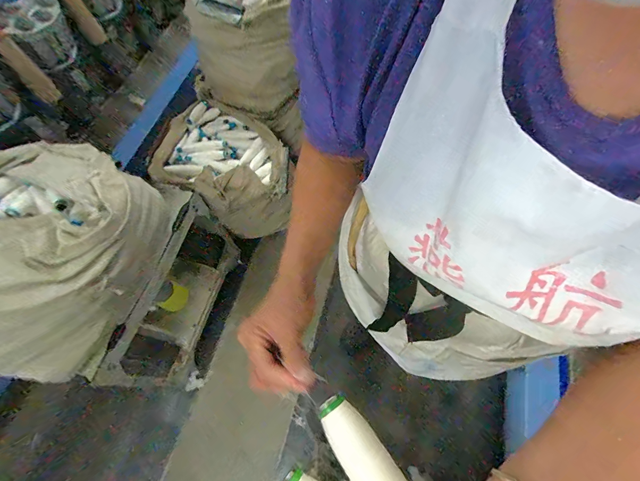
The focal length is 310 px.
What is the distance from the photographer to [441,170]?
208 millimetres

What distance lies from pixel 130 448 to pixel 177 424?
163 mm

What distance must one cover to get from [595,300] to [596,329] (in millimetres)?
23

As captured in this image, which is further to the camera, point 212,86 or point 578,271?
point 212,86

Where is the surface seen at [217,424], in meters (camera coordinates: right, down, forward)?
(-0.424, 0.764, 1.278)

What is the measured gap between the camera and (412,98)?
19.1 cm

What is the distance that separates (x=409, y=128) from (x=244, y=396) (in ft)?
4.751

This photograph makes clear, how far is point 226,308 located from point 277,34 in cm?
108.1

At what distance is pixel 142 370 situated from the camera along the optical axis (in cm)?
107.7

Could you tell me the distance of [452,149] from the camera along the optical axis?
19.5cm

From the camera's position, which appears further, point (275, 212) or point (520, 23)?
point (275, 212)

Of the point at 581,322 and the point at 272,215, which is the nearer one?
the point at 581,322

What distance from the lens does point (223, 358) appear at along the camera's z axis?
1355 mm

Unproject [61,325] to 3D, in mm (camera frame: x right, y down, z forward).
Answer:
(-501, 164, 597)

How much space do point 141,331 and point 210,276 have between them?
1.015 ft

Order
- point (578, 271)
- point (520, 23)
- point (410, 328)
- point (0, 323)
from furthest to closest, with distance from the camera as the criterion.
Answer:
point (0, 323) > point (410, 328) > point (578, 271) > point (520, 23)

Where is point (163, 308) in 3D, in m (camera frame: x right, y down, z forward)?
(-0.566, 0.247, 1.113)

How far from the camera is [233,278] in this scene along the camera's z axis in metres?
1.375

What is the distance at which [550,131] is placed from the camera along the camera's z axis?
161mm

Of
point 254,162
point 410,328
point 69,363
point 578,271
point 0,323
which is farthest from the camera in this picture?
point 254,162

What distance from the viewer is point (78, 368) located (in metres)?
0.712

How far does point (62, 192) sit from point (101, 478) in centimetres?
90.8

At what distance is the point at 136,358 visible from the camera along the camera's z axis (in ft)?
3.452
